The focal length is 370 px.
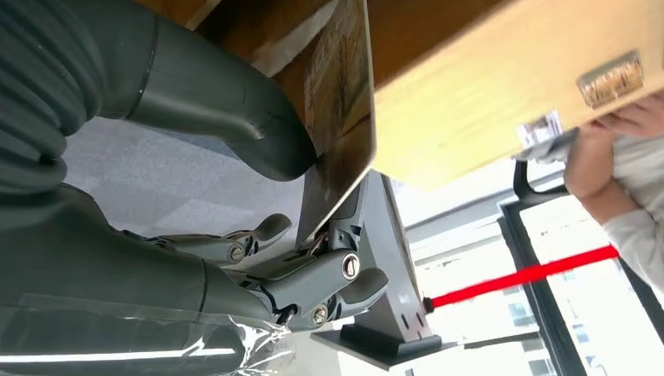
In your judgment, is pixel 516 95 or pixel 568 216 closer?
pixel 516 95

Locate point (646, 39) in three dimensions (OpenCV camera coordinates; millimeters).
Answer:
(321, -152, 381)

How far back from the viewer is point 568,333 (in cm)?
299.6

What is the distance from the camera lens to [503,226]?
3.505 m

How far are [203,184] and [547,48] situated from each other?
192.8cm

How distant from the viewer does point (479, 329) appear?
11.583ft

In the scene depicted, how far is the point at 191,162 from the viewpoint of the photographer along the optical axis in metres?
1.817

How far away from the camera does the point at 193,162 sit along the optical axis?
1.819 meters

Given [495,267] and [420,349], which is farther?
[495,267]

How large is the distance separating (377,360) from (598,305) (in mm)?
2922

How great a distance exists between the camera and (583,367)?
114.05 inches

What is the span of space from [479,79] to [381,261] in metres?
0.985

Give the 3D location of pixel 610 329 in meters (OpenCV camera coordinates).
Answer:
(2.225, 1.130, 2.969)

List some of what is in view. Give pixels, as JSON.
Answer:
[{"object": "room key card", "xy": [340, 114]}]

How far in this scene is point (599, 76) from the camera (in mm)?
410

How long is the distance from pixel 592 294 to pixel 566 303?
21.4 cm

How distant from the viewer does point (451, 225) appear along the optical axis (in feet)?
11.652
